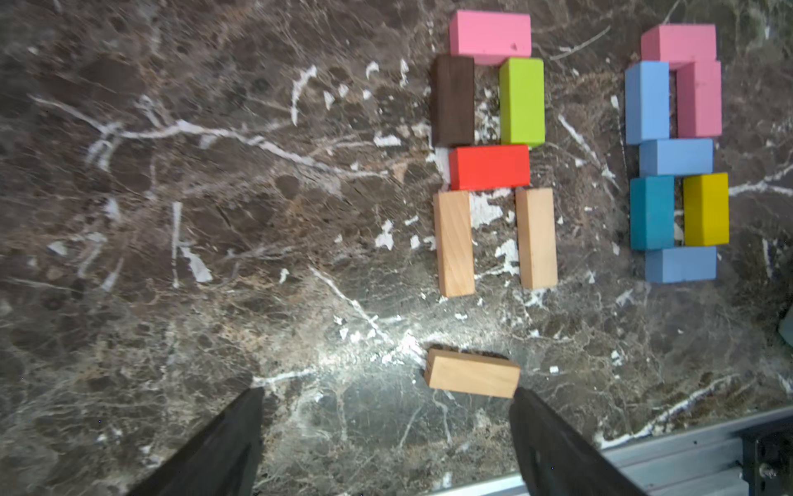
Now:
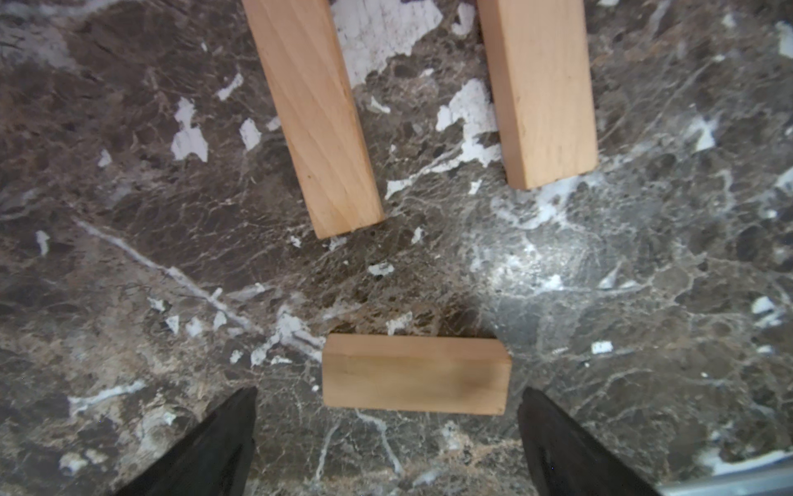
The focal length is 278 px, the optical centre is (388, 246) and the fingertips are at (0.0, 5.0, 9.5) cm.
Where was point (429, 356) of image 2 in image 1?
[486, 363]
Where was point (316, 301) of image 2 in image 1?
[426, 329]
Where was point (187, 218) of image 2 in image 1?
[371, 276]
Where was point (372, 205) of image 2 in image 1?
[472, 286]
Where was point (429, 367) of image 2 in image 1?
[485, 369]
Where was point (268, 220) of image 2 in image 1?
[412, 283]
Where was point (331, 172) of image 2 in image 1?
[458, 269]
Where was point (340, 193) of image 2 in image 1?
[460, 278]
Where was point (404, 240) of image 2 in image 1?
[474, 303]
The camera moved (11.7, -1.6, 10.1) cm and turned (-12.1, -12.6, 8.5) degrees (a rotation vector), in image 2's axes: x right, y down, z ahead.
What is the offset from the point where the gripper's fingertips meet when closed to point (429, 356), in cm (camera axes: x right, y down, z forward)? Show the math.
Same point in image 1: (486, 363)
Lens distortion: small
Corrected for the turn = (486, 363) rotated by (12.1, 12.6, -8.5) degrees = (566, 287)
Disparity in x = 566 − 429 = 137 px
Pixels from centre = 566 − 388 = 178 px
Depth = (focal length × move right − pixels from centre × move ahead) / disparity = (278 × 11.7 − 178 × 10.1) / 137 = (3252.6 − 1797.8) / 137 = 1454.8 / 137 = 10.6 cm
Right of the camera ≈ 1.6 cm
Down from the camera ≈ 3.9 cm
From the fingertips = (right, down, depth) − fingertips = (1.6, 3.9, 10.6) − (0.0, 5.0, 9.5) = (1.6, -1.1, 1.1) cm
If I closed now, would that point be between the fingertips? maybe
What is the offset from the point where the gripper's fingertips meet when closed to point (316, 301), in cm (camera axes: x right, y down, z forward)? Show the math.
Same point in image 1: (426, 329)
Lens distortion: small
Corrected for the turn = (426, 329) rotated by (12.1, 12.6, -8.5) degrees = (497, 260)
Disparity in x = 497 − 316 = 181 px
Pixels from centre = 497 − 388 = 109 px
Depth = (focal length × move right − pixels from centre × move ahead) / disparity = (278 × 11.7 − 109 × 10.1) / 181 = (3252.6 − 1100.9) / 181 = 2151.7 / 181 = 11.9 cm
Right of the camera ≈ -3.0 cm
Down from the camera ≈ 2.2 cm
From the fingertips = (right, down, depth) − fingertips = (-3.0, 2.2, 11.9) − (0.0, 5.0, 9.5) = (-3.0, -2.8, 2.4) cm
If I closed now, would that point be between the fingertips? no
